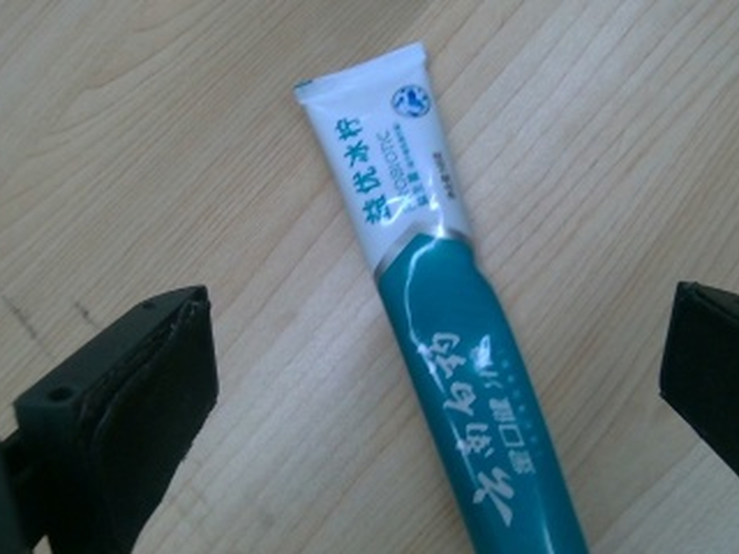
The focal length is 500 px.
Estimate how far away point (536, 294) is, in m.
0.163
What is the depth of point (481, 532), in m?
0.136
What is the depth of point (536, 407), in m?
0.145
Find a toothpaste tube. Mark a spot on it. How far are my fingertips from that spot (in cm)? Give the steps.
Where the fingertips would meet: pixel (428, 310), depth ≈ 11.4 cm
Toothpaste tube: pixel (370, 105), depth ≈ 16.4 cm
Forward = object depth − fingertip depth = 16.4 − 11.4 = 5.0 cm
Right of the fingertips ≈ -1.5 cm
Down from the fingertips ≈ -6.4 cm
Total distance = √(forward² + right² + down²) = √(5.0² + (-1.5)² + (-6.4)²) = 8.3 cm
